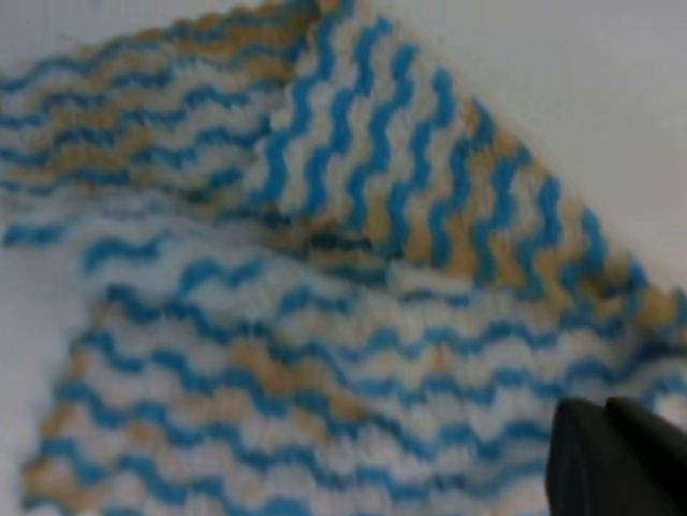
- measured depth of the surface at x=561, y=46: 10.2 inches
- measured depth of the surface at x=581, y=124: 9.9 inches
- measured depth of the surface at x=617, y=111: 10.0 inches
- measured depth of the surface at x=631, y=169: 9.8 inches
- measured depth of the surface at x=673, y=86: 10.2 inches
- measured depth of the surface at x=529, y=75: 10.0 inches
